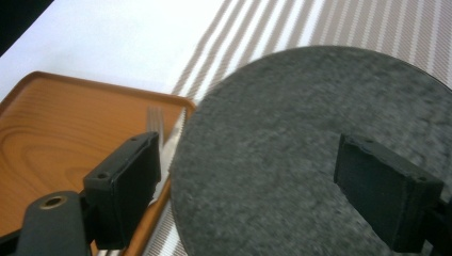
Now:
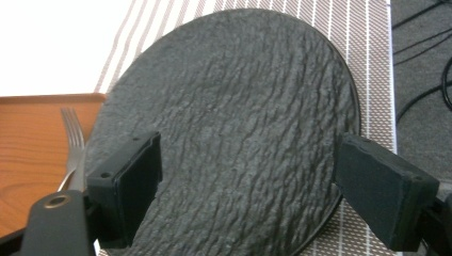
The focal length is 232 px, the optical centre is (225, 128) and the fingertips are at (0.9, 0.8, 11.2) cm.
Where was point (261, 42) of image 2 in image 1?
[375, 85]
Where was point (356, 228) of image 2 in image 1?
out of view
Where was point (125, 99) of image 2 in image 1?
[215, 111]
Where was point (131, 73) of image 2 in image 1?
[225, 86]
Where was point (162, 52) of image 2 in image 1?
[260, 72]
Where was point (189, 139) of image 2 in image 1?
[284, 167]
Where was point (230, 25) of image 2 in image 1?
[340, 61]
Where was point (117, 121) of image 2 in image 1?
[206, 131]
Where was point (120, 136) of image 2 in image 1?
[207, 147]
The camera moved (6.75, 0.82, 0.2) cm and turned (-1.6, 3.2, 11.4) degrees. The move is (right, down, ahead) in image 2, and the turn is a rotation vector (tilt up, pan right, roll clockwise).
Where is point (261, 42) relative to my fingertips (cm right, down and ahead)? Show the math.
Same point in image 1: (375, 85)
Lens distortion: small
Corrected for the turn = (375, 85) rotated by (1.6, -3.2, -11.4) degrees = (347, 53)
Shift in x = 347 − 261 = 86 px
Pixels from centre = 347 − 225 = 122 px
Depth = (focal length × move right − pixels from centre × move ahead) / shift = (232 × 6.75 − 122 × 0.2) / 86 = (1566 − 24.4) / 86 = 1541.6 / 86 = 17.9 cm
Right of the camera = (x − centre x) × depth / focal length = (261 − 225) × 17.9 / 232 = 2.8 cm
Down from the camera = (y − centre y) × depth / focal length = (42 − 128) × 17.9 / 232 = -6.6 cm
From the fingertips = (right, down, depth) − fingertips = (2.8, -6.6, 17.9) − (0.9, 0.8, 11.2) = (1.9, -7.4, 6.7) cm
Would closing now pinch that exact spot? no
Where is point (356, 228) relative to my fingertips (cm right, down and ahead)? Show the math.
Same point in image 1: out of view, so can't triangulate
Depth by eye ≈ 12.4 cm
Right of the camera = (x − centre x) × depth / focal length = (356 − 225) × 12.4 / 232 = 7.0 cm
Down from the camera = (y − centre y) × depth / focal length = (228 − 128) × 12.4 / 232 = 5.3 cm
From the fingertips = (right, down, depth) − fingertips = (7.0, 5.3, 12.4) − (0.9, 0.8, 11.2) = (6.1, 4.5, 1.2) cm
Would closing now pinch that exact spot? no
